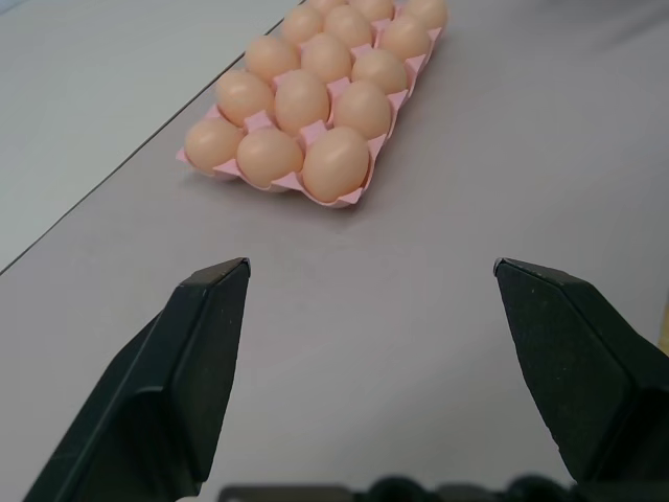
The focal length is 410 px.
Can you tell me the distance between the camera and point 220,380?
0.077 m

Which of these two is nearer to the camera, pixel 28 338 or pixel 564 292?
pixel 564 292

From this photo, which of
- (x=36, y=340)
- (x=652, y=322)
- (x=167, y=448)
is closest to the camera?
(x=167, y=448)

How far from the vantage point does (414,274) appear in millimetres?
235

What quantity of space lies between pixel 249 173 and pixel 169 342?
20.8 cm

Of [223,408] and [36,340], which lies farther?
[36,340]

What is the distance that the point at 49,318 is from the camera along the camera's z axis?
0.844ft

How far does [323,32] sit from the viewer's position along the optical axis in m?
0.331

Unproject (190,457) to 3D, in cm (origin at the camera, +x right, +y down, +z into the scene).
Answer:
(-2.3, 3.3, 6.6)

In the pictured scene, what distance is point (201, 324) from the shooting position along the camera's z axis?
0.223 feet

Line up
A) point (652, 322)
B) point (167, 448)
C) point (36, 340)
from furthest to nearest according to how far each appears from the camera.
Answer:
1. point (36, 340)
2. point (652, 322)
3. point (167, 448)

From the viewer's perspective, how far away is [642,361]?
0.203ft

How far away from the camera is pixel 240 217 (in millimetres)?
283

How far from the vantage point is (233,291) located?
0.290 ft

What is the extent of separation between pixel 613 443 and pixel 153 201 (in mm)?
304

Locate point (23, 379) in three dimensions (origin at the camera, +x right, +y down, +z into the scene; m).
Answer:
(-0.180, 0.074, 0.236)

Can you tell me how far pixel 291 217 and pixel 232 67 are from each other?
0.194m

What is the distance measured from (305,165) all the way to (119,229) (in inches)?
5.60

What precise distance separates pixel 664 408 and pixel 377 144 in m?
0.227

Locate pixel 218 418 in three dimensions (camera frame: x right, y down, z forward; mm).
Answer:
(-21, 31, 77)

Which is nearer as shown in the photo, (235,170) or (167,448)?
(167,448)

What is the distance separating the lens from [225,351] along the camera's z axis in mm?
81

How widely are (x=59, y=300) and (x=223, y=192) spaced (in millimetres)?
127
